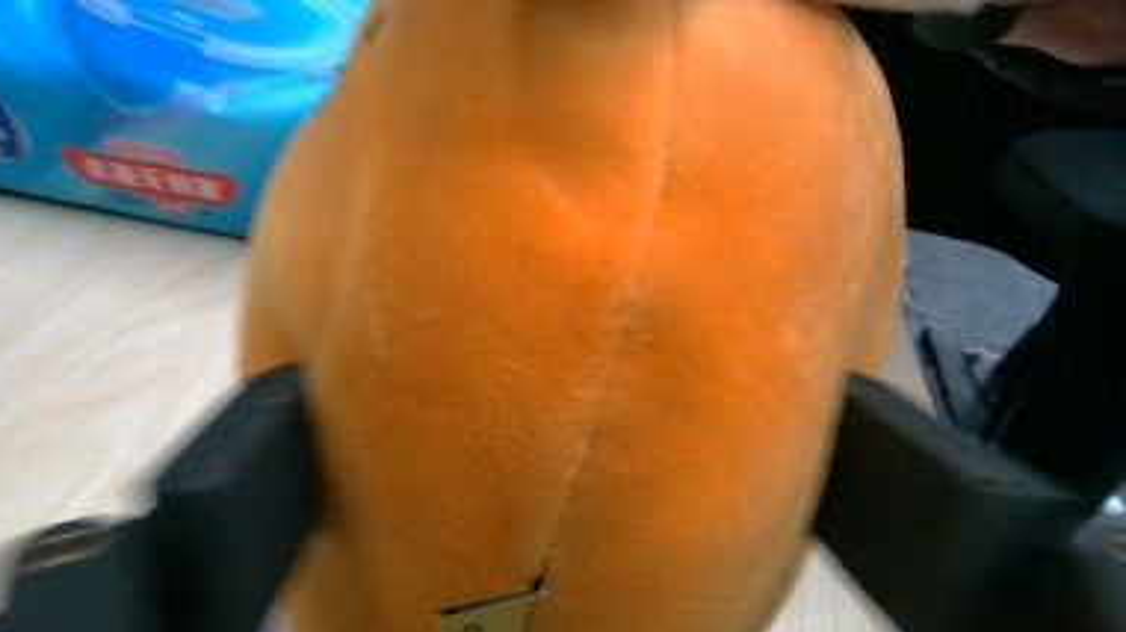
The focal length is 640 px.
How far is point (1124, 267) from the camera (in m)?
0.250
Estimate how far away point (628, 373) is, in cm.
6.4
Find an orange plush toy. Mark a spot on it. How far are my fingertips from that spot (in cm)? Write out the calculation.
Where the fingertips would meet: at (554, 397), depth: about 11.4 cm
Orange plush toy: at (580, 246), depth: about 6.2 cm
Ahead = object depth - fingertip depth = 6.2 - 11.4 = -5.2 cm
Right of the fingertips: about -0.2 cm
Down from the fingertips: about -1.8 cm
Straight-line distance = sqrt(ahead^2 + right^2 + down^2) = sqrt((-5.2)^2 + (-0.2)^2 + (-1.8)^2) = 5.5 cm
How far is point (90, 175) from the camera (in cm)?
22.0
